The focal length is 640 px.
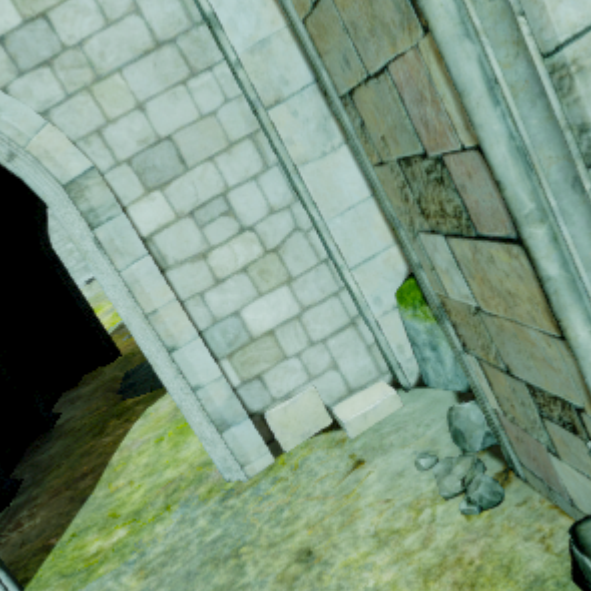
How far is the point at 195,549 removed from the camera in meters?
5.49

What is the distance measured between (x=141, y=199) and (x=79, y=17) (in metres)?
1.56

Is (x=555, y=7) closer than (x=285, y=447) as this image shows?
Yes

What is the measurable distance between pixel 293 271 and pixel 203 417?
1654mm

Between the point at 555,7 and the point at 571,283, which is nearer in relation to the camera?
the point at 555,7

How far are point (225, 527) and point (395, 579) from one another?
7.18 feet

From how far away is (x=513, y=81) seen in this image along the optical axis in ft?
6.56

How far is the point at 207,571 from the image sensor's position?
5.03m

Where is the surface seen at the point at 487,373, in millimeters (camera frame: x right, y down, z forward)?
(1090, 457, 3642)

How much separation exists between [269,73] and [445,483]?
359 centimetres

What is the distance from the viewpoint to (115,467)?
8620 millimetres

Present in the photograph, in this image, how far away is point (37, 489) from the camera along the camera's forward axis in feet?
31.2

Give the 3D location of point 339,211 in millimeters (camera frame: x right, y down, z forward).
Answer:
(389, -727, 5787)

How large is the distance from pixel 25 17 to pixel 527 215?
4.93 meters

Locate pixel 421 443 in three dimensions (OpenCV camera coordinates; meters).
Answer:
(1.02, 1.22, 5.14)

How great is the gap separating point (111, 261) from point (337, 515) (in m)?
2.94

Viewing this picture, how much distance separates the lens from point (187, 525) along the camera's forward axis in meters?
6.04

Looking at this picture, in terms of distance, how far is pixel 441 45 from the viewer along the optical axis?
78.7 inches

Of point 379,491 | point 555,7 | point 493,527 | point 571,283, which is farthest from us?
point 379,491

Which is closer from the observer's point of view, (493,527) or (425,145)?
(425,145)

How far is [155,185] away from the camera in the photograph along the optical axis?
5.81 m

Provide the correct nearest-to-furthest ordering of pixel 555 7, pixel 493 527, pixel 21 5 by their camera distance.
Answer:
pixel 555 7
pixel 493 527
pixel 21 5

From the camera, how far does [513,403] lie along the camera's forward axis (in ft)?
11.4
